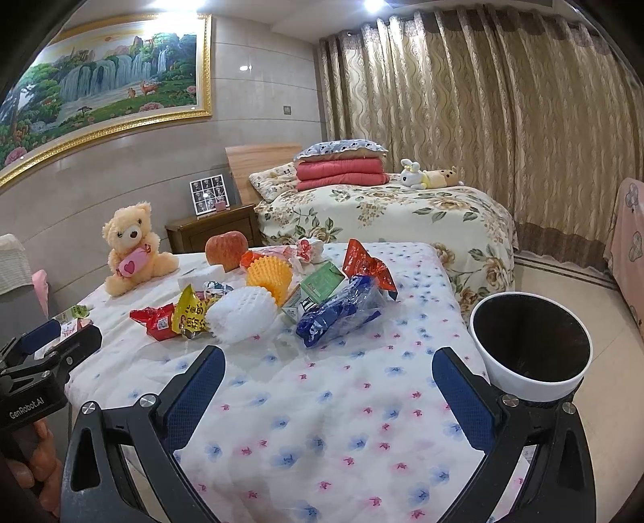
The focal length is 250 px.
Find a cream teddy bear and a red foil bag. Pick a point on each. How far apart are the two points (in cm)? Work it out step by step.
Cream teddy bear: pixel (135, 260), depth ~ 43.3 cm
Red foil bag: pixel (358, 262), depth ~ 31.9 cm
Difference across the image ~ 47.1 cm
Depth difference = 43.3 - 31.9 = 11.4 cm
Straight-line distance = sqrt(difference across the image**2 + depth difference**2) = sqrt(47.1**2 + 11.4**2) = 48.5 cm
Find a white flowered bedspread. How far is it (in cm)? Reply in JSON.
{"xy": [473, 235], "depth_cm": 80.7}
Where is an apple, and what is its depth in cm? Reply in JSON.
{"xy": [224, 249], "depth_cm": 44.4}
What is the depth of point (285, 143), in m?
1.93
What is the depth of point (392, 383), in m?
0.20
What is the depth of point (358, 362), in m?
0.23
